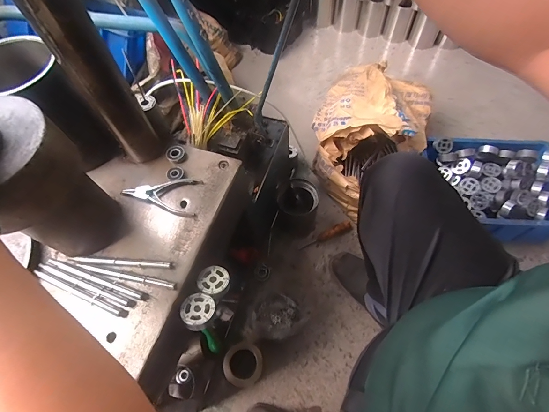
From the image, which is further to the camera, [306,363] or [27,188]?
[306,363]

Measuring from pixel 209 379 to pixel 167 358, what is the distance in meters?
0.125

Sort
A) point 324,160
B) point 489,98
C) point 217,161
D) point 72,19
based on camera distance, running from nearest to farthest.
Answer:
point 72,19, point 217,161, point 324,160, point 489,98

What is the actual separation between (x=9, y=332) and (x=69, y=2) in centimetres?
36.4

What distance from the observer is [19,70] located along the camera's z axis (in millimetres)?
511

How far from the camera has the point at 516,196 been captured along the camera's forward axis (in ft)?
2.702

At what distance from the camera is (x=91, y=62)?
0.415 metres

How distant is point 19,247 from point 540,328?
0.663 m

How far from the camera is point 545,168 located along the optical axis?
85.2 centimetres

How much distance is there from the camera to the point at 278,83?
1348mm

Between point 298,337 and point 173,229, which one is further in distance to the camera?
point 298,337

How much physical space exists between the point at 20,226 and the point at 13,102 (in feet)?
0.467

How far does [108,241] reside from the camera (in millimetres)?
506

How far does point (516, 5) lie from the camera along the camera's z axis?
0.953 feet

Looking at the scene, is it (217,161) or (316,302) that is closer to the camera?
(217,161)

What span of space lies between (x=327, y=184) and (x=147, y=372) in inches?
27.69

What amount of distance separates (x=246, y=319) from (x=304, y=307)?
166 mm

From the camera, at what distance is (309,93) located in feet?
4.356

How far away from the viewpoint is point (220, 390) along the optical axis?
0.777 metres

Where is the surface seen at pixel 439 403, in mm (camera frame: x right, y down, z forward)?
(147, 175, 267)

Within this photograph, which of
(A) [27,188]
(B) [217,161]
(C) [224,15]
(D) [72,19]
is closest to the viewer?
(A) [27,188]

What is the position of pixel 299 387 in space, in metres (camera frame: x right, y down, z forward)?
(0.064, 0.458, 0.773)

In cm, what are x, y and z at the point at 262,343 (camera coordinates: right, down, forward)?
(-3.2, 36.2, 81.1)
